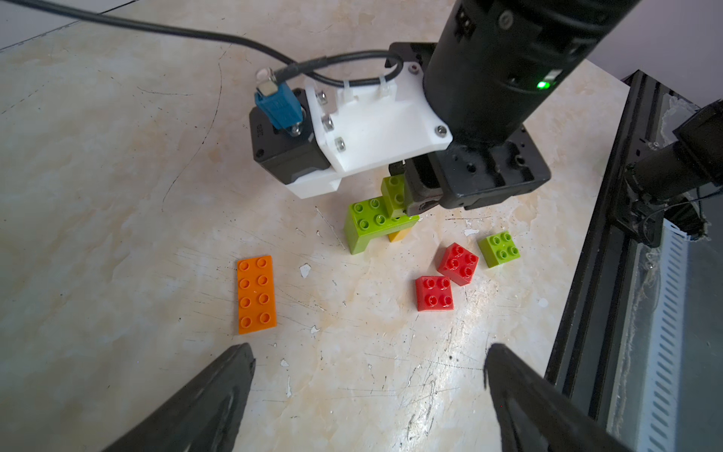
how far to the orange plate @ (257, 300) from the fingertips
17.4 cm
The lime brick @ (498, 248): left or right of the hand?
right
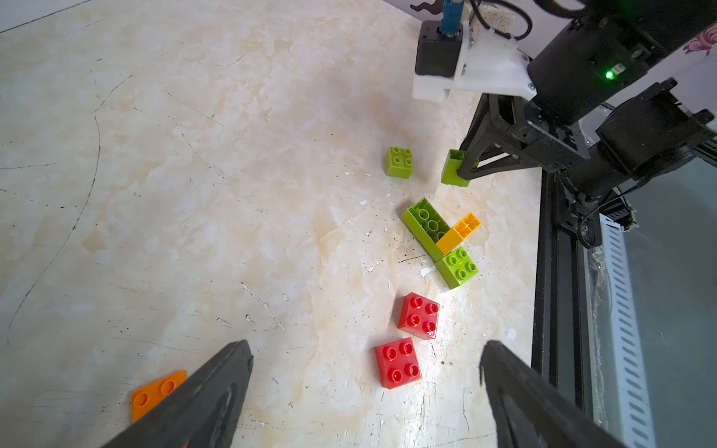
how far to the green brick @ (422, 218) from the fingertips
21.2 cm
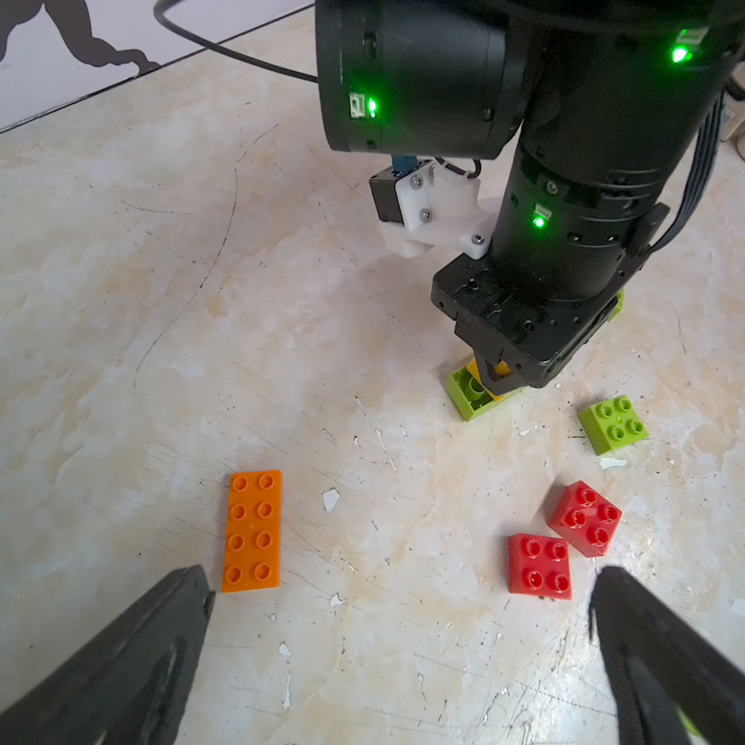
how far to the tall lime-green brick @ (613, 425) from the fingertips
25.7 cm
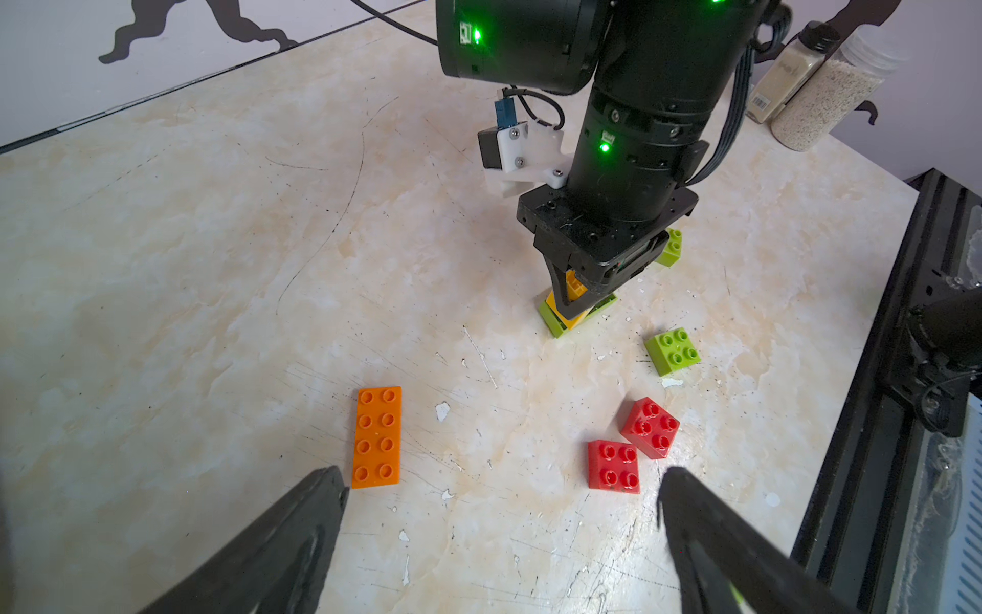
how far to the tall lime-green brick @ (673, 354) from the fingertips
25.3 cm
